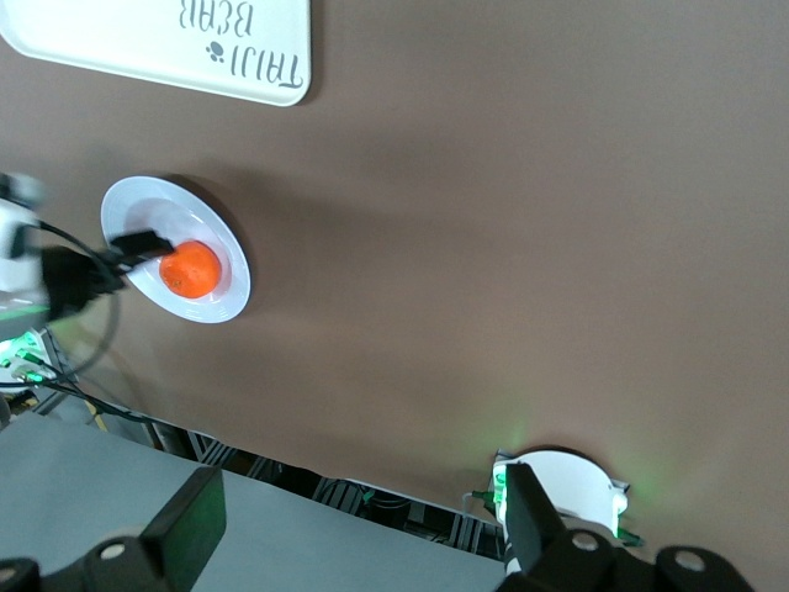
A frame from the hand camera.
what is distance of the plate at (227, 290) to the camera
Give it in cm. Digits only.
63.8
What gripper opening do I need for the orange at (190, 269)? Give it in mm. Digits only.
75
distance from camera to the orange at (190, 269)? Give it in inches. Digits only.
23.7
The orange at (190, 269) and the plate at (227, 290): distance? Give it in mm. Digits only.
56
